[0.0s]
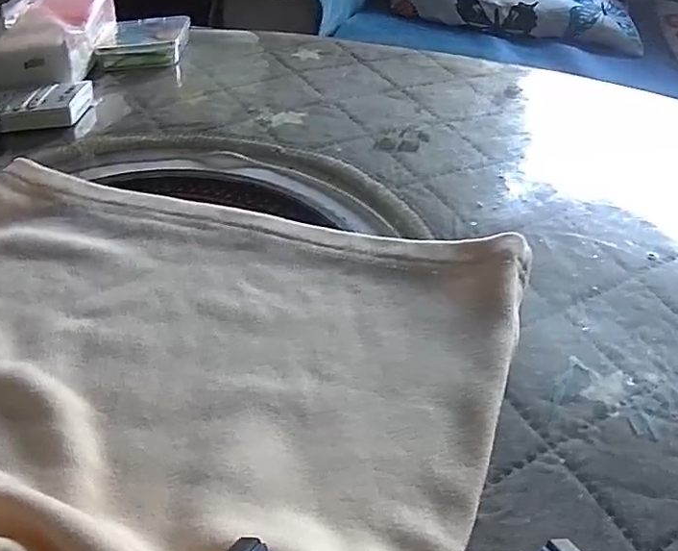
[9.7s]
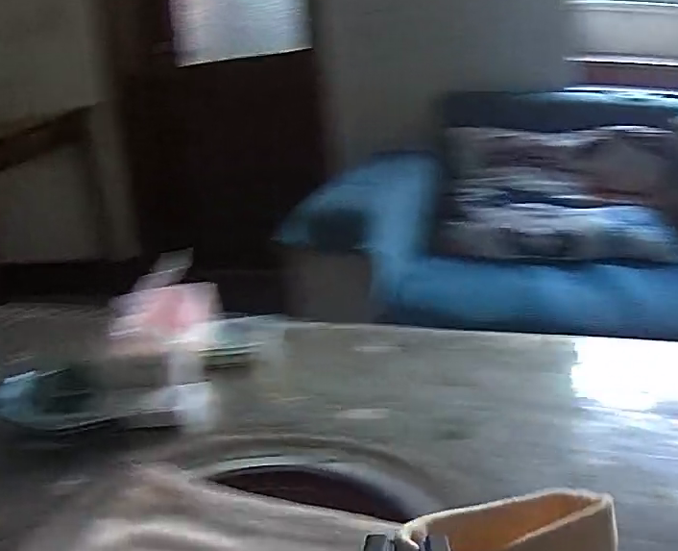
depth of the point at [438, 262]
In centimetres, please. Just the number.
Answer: 167.9
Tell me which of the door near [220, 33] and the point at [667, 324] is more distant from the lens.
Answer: door near [220, 33]
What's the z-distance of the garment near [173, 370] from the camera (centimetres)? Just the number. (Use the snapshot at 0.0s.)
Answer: 26.1
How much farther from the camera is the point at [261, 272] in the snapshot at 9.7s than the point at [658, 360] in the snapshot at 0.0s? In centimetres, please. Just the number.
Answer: 229.3
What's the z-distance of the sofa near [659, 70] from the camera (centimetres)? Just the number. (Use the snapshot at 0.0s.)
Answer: 144.8
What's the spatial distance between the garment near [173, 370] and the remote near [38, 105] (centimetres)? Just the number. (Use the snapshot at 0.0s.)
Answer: 25.1
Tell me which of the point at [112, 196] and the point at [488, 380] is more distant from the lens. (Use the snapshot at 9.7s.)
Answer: point at [112, 196]
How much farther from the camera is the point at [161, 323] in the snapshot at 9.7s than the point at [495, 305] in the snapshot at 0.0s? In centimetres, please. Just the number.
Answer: 30.8
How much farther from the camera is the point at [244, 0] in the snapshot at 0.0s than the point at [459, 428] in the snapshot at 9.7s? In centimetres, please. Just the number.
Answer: 81.2
